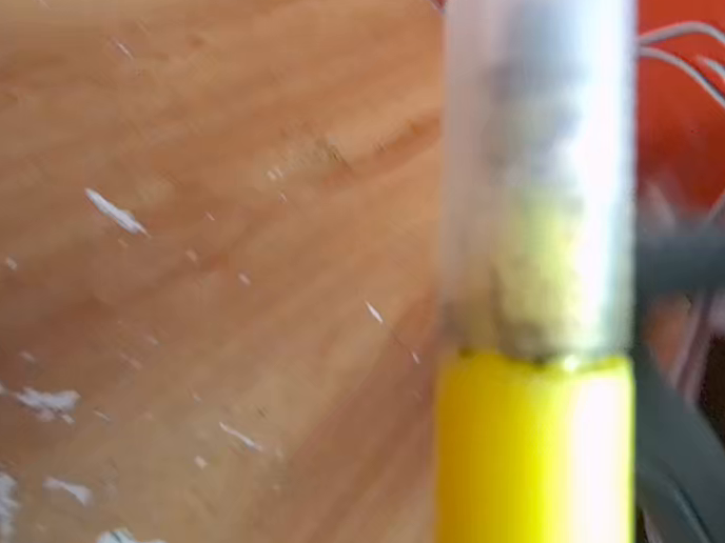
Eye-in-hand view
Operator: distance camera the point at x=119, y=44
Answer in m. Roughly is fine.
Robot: I'd estimate 0.42 m.
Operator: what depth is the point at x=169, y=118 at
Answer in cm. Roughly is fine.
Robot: About 41 cm.
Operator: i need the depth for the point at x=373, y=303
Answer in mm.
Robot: 415 mm.
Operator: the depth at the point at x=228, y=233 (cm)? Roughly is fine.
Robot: Roughly 39 cm from the viewpoint.
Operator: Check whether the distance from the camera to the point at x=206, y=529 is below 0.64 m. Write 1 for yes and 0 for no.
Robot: 1
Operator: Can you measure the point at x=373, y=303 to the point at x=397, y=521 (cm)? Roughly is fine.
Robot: Around 11 cm, point to point.
